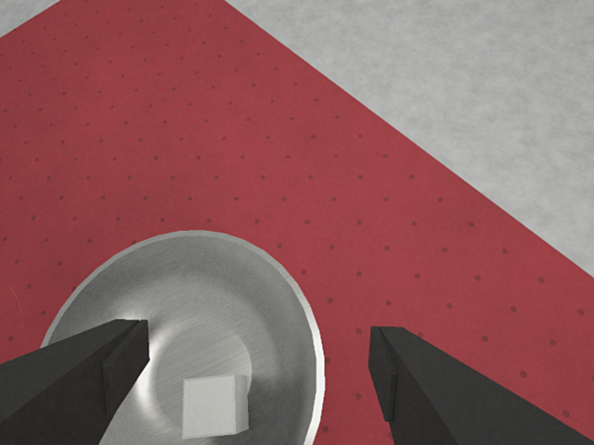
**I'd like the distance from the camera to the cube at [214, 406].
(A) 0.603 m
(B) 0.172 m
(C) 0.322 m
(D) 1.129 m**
B

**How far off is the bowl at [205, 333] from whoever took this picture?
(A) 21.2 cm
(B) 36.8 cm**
A

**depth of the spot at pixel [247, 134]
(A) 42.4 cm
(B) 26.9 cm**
B

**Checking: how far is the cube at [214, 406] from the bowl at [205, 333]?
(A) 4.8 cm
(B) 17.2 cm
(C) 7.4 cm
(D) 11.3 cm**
A

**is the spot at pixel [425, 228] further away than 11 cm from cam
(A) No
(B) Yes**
B

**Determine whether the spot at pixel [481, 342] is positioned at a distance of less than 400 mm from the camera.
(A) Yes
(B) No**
A

